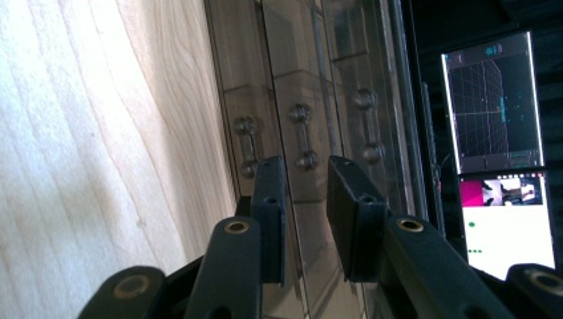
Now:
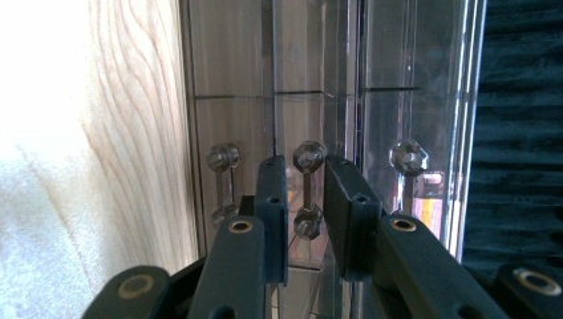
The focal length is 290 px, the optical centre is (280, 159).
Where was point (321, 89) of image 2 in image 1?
[304, 69]
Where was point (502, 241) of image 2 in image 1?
out of view
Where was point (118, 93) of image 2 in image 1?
[175, 87]
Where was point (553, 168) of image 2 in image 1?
out of view
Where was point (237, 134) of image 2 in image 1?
[252, 110]
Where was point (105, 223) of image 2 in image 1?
[172, 163]
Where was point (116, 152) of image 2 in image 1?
[175, 121]
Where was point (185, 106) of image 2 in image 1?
[218, 99]
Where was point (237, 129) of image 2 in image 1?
[252, 107]
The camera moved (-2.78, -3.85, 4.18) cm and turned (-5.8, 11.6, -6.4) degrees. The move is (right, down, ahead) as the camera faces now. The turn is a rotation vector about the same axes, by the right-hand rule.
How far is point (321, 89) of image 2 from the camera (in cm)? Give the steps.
In image 1: (304, 69)
Lens distortion: small
With the camera's turn undone = (304, 69) rotated by (5.8, -11.6, 6.4) degrees = (257, 36)
Parallax in x = 257 - 321 = -64 px
Pixels from centre = 257 - 280 = -23 px
Depth = (focal length * move right - pixels from centre * move ahead) / parallax = (290 * (-2.78) - (-23) * 4.18) / (-64) = (-806.2 - (-96.14)) / (-64) = -710.06 / (-64) = 11.1 cm
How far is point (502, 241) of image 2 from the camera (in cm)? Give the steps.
In image 1: out of view, so can't triangulate
Depth ≈ 163.5 cm
